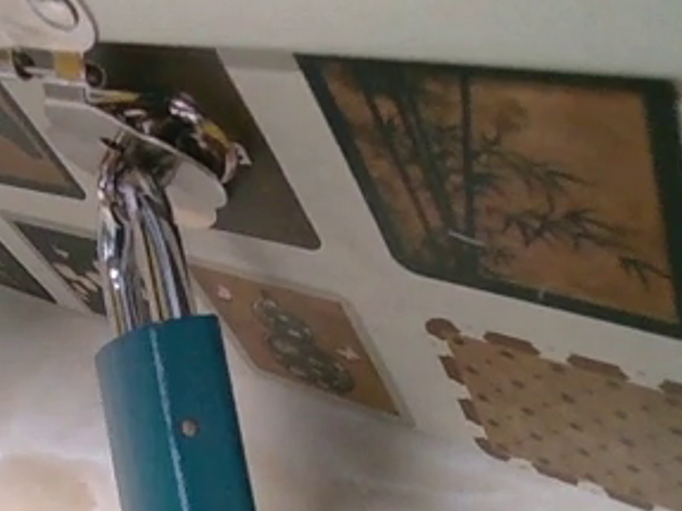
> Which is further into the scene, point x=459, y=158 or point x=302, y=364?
point x=302, y=364
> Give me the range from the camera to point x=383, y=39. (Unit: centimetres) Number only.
6.2
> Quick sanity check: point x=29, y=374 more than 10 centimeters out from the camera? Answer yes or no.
Yes.
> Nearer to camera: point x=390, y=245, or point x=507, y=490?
point x=390, y=245
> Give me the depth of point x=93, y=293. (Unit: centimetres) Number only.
14.9
